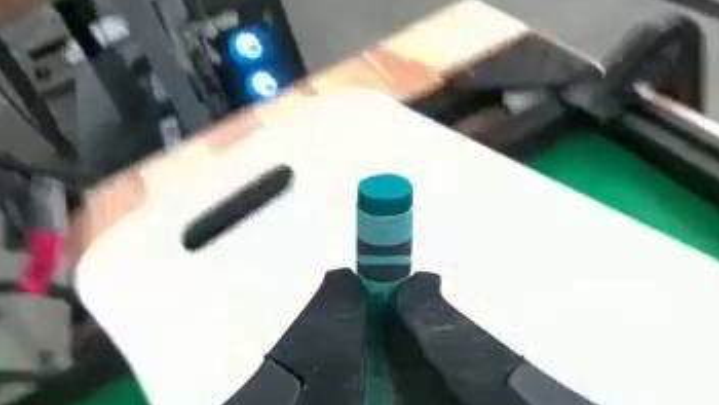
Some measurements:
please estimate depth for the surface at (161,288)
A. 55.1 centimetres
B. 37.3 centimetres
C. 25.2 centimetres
C. 25.2 centimetres

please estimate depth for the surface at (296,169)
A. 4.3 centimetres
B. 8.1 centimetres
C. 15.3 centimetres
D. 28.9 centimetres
D. 28.9 centimetres

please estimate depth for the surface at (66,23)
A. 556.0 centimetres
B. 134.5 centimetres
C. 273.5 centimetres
C. 273.5 centimetres

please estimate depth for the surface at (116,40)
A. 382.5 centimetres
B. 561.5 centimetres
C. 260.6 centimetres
C. 260.6 centimetres

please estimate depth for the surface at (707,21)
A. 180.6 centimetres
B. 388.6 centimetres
A. 180.6 centimetres

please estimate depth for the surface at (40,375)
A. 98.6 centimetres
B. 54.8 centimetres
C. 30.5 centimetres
C. 30.5 centimetres

